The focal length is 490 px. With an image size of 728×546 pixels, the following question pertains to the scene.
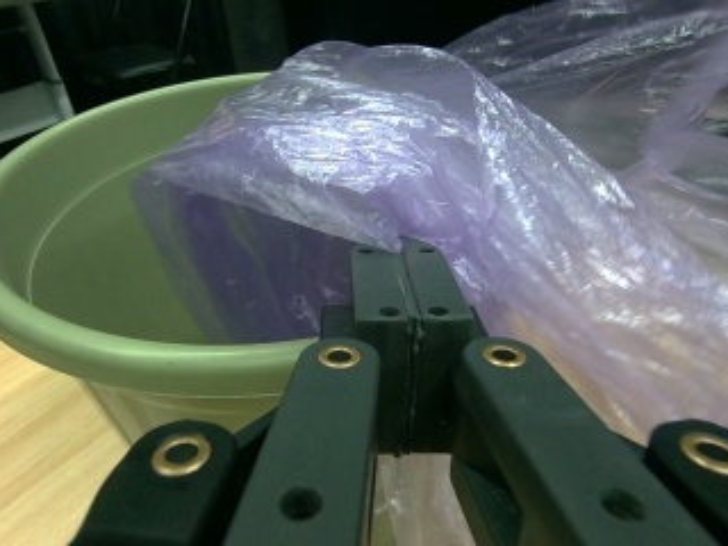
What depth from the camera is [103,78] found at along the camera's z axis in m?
1.690

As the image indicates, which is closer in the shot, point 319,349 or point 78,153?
point 319,349

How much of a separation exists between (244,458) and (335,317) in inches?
1.30

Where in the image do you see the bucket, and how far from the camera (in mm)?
(51, 283), 196 mm

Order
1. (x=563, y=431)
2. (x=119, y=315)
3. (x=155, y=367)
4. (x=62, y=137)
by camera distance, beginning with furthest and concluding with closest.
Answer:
(x=119, y=315) > (x=62, y=137) > (x=155, y=367) > (x=563, y=431)

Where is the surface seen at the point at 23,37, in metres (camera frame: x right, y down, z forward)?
(-1.211, -0.839, 1.702)

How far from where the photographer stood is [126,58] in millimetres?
1797

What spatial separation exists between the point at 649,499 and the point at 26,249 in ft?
0.698

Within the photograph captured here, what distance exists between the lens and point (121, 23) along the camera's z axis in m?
1.970

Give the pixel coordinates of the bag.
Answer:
(506,194)

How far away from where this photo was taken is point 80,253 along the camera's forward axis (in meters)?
0.222

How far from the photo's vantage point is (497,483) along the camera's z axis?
0.227 ft

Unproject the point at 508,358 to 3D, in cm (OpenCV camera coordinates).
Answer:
(2.2, 1.3, 7.4)

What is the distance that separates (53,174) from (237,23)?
1345 mm

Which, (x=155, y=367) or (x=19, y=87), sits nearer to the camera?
(x=155, y=367)

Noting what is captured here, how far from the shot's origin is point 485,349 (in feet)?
0.244

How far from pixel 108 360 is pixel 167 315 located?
0.172m

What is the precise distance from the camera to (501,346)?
2.93 inches

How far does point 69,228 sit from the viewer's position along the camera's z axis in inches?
8.51
